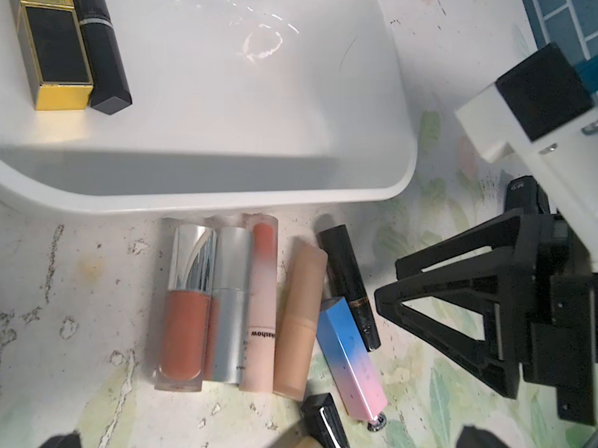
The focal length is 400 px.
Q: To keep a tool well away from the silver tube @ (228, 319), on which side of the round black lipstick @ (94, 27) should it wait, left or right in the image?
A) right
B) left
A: B) left
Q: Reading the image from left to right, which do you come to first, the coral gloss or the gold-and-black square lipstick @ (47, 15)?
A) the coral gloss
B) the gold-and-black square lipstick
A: B) the gold-and-black square lipstick
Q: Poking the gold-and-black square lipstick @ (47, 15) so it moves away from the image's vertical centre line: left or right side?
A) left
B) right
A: B) right
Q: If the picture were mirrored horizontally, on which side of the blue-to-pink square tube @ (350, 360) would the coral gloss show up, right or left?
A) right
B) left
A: A) right
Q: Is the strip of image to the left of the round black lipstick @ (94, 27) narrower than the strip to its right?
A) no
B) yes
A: B) yes
